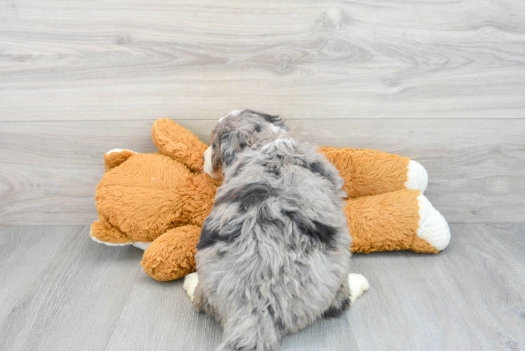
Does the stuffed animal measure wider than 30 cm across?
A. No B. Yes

A

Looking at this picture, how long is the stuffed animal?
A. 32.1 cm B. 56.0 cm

B

